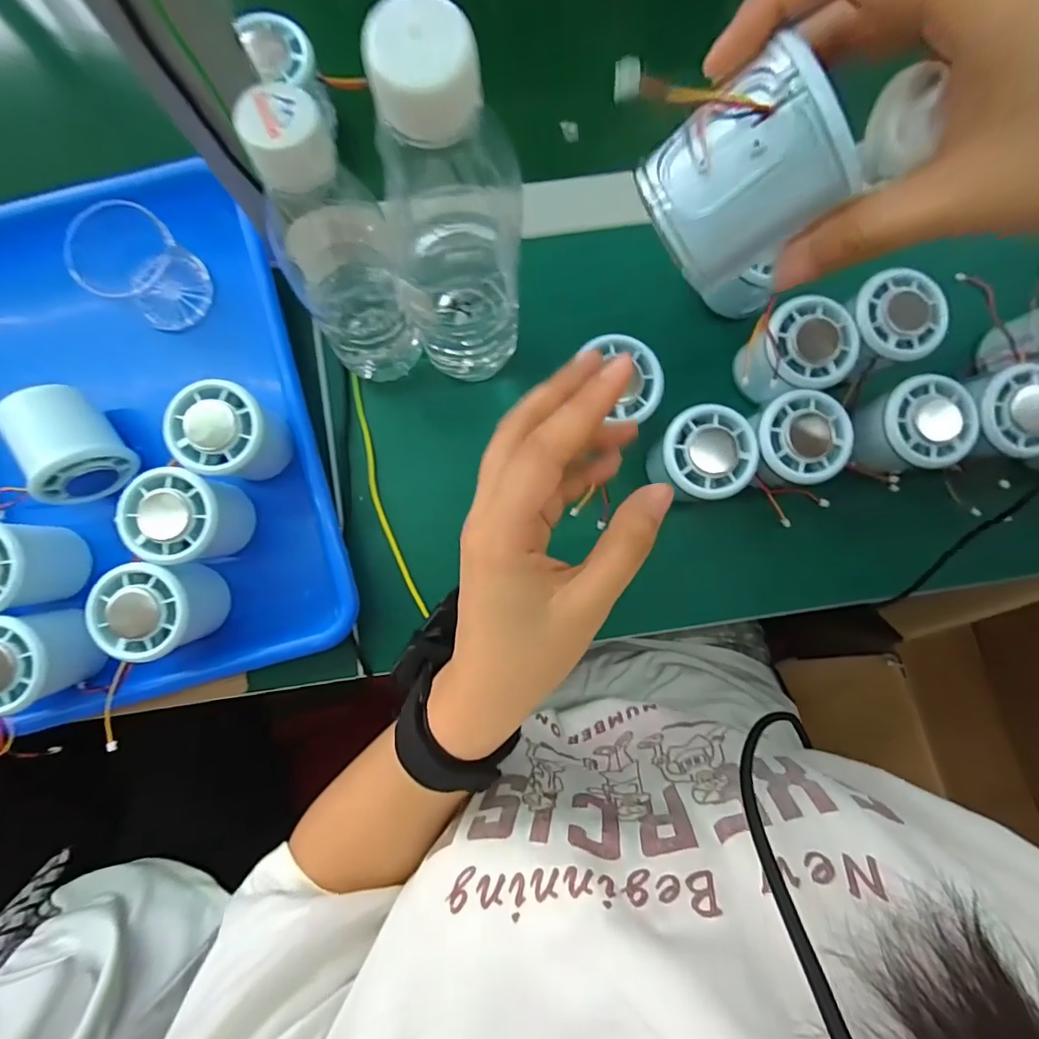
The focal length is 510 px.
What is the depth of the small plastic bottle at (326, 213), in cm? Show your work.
Opposite edges: (281, 82), (374, 381)
Real size ≈ 17.2 cm
Apparent size = sqrt((374 - 281)^2 + (381 - 82)^2) = 313 px
Distance from the camera = focal length * real size / apparent size = 510 * 17.2 / 313 = 28.0 cm
